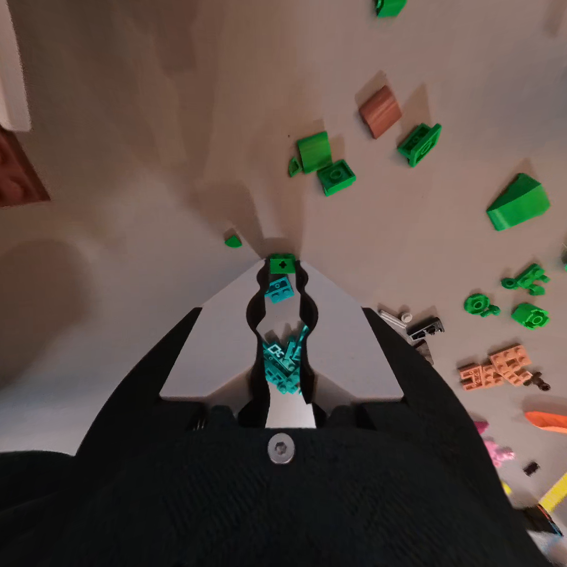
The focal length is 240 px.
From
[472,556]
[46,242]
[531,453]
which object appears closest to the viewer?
[472,556]

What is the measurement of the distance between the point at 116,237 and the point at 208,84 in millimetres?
102

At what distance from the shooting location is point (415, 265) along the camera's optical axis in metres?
0.160

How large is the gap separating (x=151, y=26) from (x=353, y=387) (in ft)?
0.570

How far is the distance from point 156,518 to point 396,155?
0.554 ft

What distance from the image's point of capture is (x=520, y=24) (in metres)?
0.113

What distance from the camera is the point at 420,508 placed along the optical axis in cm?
4.2

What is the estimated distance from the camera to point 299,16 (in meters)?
0.110

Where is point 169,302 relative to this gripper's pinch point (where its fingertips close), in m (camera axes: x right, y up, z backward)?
(-0.080, -0.027, -0.013)

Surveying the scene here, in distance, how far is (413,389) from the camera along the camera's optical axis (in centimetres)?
6.5

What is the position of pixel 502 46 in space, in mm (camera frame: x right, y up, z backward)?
(106, 115, -116)

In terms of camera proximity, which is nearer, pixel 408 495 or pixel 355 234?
pixel 408 495

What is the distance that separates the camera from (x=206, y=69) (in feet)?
0.383

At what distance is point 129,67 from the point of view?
4.56 inches

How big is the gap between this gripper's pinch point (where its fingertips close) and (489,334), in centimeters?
17.0

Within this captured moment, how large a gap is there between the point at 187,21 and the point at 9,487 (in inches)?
9.12

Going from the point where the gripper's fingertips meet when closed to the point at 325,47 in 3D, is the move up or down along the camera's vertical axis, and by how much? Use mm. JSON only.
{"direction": "up", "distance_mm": 100}

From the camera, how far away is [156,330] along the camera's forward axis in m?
0.175

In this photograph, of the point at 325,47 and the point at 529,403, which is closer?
the point at 325,47

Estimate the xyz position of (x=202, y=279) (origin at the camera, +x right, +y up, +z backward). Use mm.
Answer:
(-55, 3, -160)

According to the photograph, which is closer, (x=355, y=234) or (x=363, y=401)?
(x=363, y=401)

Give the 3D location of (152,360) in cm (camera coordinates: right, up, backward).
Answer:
(-4.1, -2.4, -7.5)

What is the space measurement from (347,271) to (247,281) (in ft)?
0.253

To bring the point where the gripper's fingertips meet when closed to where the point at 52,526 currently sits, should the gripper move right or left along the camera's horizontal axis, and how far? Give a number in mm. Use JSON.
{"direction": "left", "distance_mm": 41}

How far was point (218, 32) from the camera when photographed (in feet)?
0.366

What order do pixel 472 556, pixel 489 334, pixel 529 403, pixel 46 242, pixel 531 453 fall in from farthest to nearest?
pixel 531 453
pixel 529 403
pixel 489 334
pixel 46 242
pixel 472 556

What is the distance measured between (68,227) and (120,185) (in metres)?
0.045
